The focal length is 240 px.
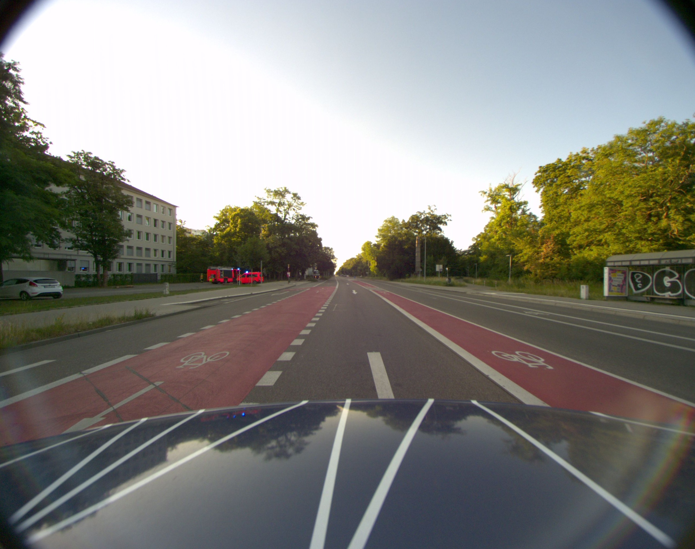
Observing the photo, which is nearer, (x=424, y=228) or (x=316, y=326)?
(x=316, y=326)

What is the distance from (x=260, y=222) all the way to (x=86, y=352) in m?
58.7

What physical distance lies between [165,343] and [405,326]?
6845 millimetres

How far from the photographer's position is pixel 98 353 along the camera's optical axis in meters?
5.74

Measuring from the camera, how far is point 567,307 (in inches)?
514

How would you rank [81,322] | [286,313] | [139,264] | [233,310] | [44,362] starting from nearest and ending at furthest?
[44,362] < [81,322] < [286,313] < [233,310] < [139,264]

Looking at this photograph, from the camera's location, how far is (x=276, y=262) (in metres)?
53.3

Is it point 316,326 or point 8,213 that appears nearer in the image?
point 316,326

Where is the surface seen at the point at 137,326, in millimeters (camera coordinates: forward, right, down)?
(8651, -7478, 1757)

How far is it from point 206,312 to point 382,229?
6986cm

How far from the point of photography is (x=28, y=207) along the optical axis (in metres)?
13.6

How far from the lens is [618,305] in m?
13.9

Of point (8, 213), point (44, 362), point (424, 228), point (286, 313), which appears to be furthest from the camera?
point (424, 228)

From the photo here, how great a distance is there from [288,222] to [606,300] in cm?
5309

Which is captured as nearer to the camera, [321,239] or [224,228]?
[321,239]

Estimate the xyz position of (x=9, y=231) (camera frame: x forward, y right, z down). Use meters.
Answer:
(13.53, -18.81, -2.52)

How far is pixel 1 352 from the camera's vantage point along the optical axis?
5413 millimetres

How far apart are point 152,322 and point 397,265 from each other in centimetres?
5867

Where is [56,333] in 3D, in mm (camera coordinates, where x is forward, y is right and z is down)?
(6483, -7776, 1487)

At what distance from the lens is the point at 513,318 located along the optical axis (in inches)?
393

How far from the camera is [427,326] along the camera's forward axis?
7.80 meters

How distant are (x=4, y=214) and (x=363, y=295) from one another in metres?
21.5

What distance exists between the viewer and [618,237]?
23.3 metres
